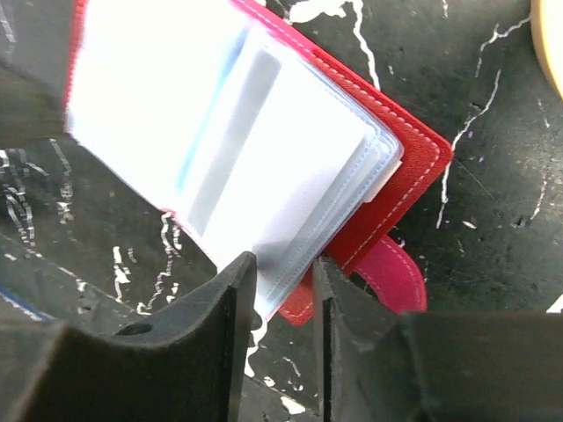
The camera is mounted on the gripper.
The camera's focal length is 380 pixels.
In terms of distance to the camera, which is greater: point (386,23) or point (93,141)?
point (93,141)

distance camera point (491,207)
roughly 4.8 inches

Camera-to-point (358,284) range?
roughly 6.0 inches

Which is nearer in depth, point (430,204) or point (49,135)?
point (49,135)

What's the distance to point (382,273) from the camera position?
roughly 5.6 inches

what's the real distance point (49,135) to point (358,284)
roughly 4.6 inches

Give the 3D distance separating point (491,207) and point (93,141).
roughly 6.9 inches

